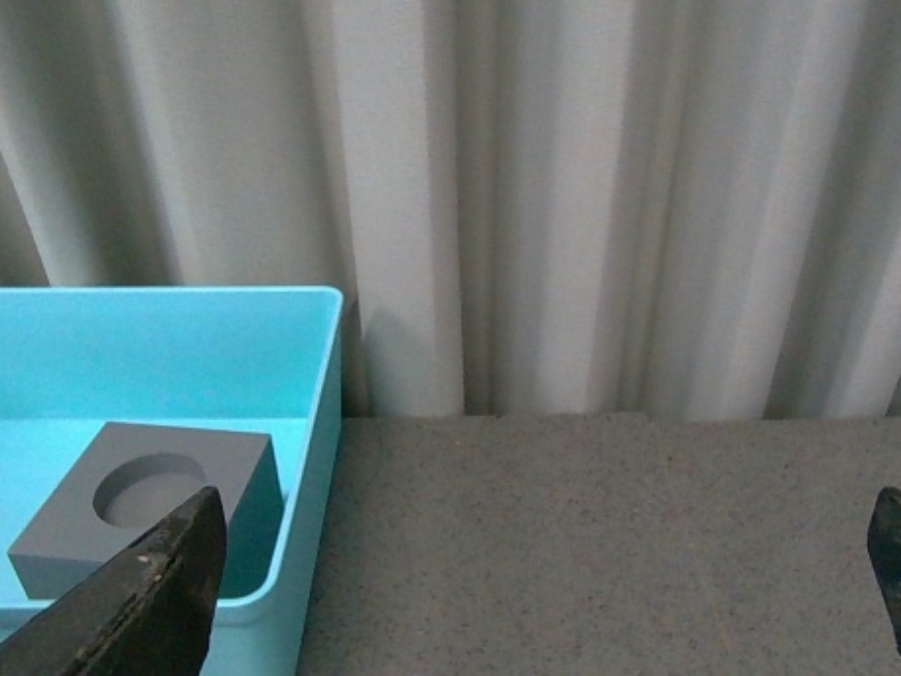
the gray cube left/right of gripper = left
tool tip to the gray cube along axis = 0.226 m
